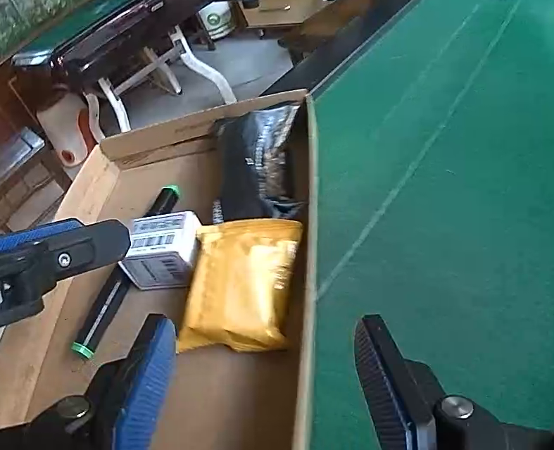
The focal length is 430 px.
What's the distance to the spot at pixel <260, 34> from the camera position? A rough figure will do. ~105 inches
Need depth of the spot at pixel <490, 223> from the camera. A rough figure will do. ~9 inches
Find which of the spot at pixel <186, 85> and the spot at pixel <102, 294> lies farther from the camera. The spot at pixel <186, 85>
Compute the depth of the spot at pixel <536, 290> in camera coordinates. A rough figure will do. ~8 inches
Order the spot at pixel <229, 72> and the spot at pixel <189, 194> by distance to the camera: which is closest? The spot at pixel <189, 194>
Measure how far the spot at pixel <189, 194> and the spot at pixel <102, 294> are from each other. A rough figure will do. ~4 inches
